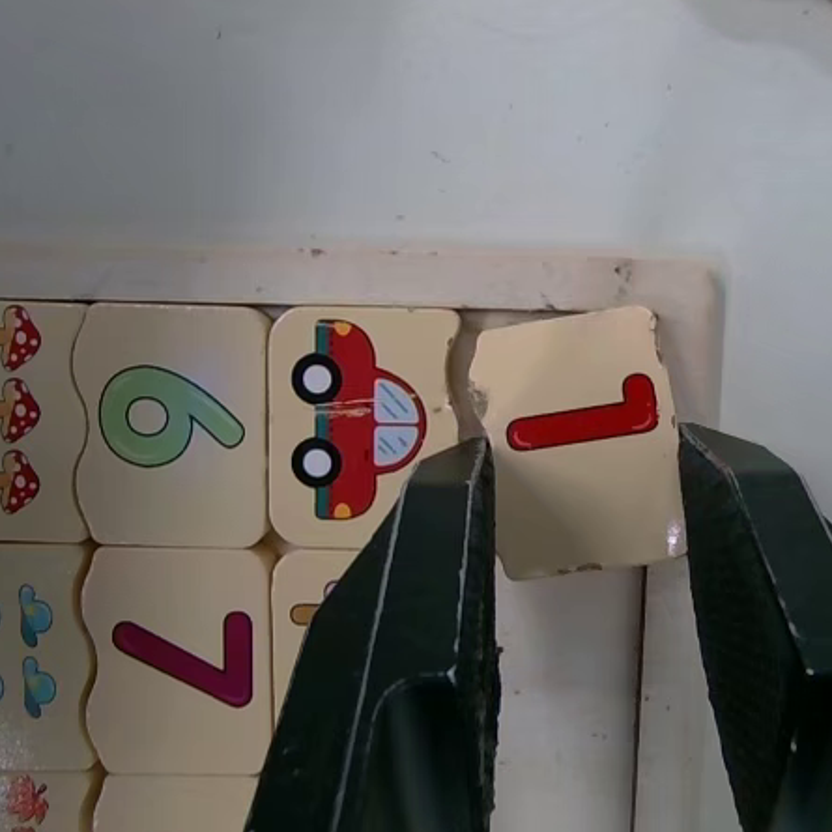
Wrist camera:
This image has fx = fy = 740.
The tile at (169, 376) measures 0.026 meters across.
From the lens, the tile at (169, 376) is about 0.108 meters away.
